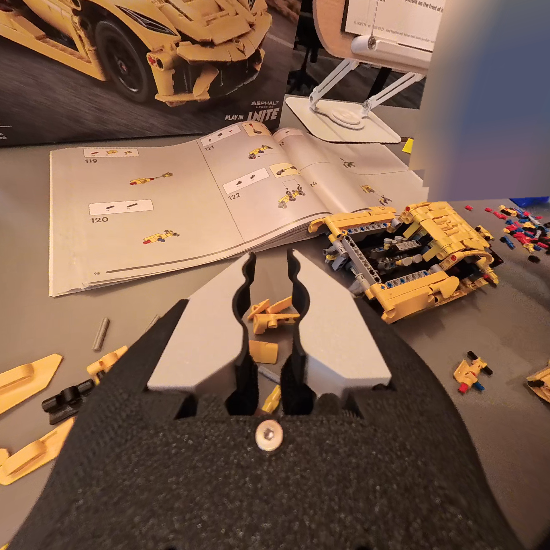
<question>Estimate depth: the open instruction booklet at column 154, row 208. Report lengths in mm.</question>
<answer>About 239 mm</answer>
<question>What depth does the camera see the surface at column 314, row 82 at in mm?</question>
<answer>About 2208 mm</answer>
<question>distance camera the surface at column 45, row 93
Report lengths in mm.</question>
<answer>About 227 mm</answer>
<question>If I'm looking through this camera, how far away is the half-built yellow car at column 410, row 256 in mm?</question>
<answer>About 245 mm</answer>
<question>How far does the camera sit from the grey table at column 35, row 321 in mm?</question>
<answer>About 163 mm</answer>
<question>Compare the depth of the surface at column 509, row 506 and the surface at column 129, row 182; which is closer to the camera?</question>
<answer>The surface at column 509, row 506</answer>
